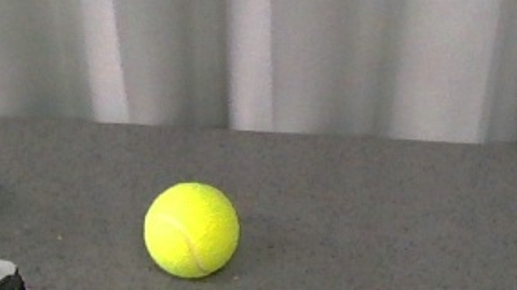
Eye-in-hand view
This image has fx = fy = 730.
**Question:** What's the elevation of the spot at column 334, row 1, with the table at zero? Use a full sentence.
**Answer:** Measured up from the table, the spot at column 334, row 1 is at 0.135 m.

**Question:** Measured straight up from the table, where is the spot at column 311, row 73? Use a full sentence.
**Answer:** Measured up from the table, the spot at column 311, row 73 is at 0.064 m.

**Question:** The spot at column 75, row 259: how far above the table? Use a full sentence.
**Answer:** The spot at column 75, row 259 is 0.000 m above the table.

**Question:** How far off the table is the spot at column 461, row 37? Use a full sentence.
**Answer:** Relative to the table, the height of the spot at column 461, row 37 is 0.111 m.

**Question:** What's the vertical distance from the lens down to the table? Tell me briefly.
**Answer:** The lens's height over the table is 0.348 m.

